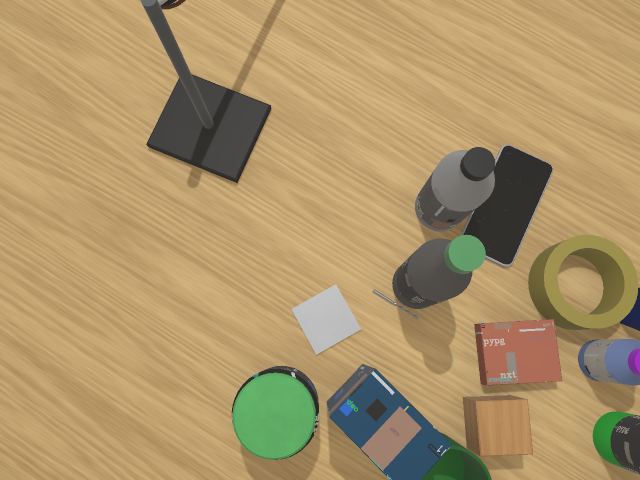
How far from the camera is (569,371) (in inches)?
26.11

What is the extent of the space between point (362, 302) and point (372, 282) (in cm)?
2.7

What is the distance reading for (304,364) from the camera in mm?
663

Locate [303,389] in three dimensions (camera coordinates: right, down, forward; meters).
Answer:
(-0.016, 0.144, 0.541)

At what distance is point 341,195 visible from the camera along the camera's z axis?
2.303 feet

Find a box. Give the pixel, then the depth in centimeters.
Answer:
(386, 426), 50.3 centimeters

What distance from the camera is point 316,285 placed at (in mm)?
680

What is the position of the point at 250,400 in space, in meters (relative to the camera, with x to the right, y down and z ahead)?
(-0.067, 0.154, 0.538)

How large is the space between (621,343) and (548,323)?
0.255 ft

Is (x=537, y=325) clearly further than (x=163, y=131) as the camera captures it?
No

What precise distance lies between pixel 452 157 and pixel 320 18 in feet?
1.006

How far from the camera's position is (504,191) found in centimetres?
69.6

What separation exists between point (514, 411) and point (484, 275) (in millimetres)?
164

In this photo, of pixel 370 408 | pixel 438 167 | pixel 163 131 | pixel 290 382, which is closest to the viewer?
pixel 370 408

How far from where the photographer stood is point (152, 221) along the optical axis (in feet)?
2.277

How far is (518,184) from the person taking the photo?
0.698 metres

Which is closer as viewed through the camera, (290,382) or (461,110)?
(290,382)

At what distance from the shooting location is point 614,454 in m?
0.605
